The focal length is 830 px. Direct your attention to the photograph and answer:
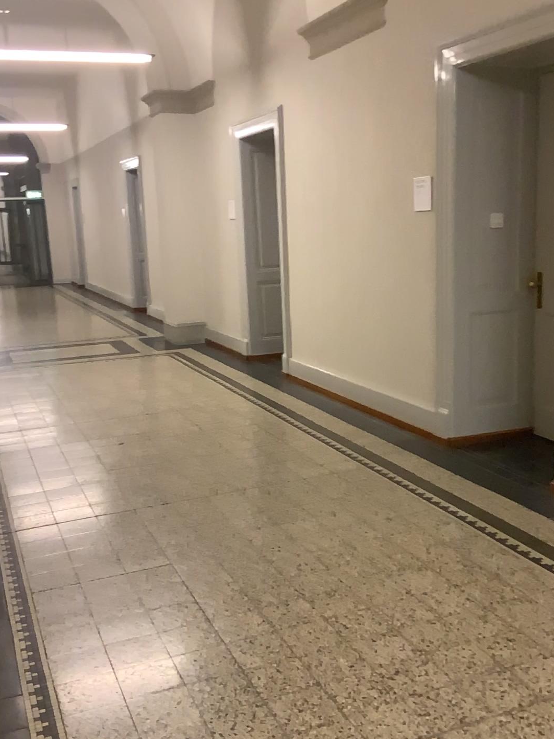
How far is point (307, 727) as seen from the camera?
249 cm

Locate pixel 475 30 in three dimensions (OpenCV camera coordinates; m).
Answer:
(1.10, -1.87, 4.54)

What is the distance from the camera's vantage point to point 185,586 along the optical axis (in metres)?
3.48

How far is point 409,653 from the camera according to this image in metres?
2.88

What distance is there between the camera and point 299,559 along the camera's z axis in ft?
12.1

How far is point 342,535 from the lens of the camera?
3.94 m

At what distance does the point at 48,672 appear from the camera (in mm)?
2872

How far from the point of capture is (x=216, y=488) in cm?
469

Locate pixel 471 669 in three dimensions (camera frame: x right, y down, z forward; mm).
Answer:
(653, 1004, 2754)

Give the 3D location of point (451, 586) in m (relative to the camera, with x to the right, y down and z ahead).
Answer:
(0.72, 0.89, 3.37)

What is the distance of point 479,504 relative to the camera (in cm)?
426

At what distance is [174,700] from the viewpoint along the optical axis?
2.67 metres
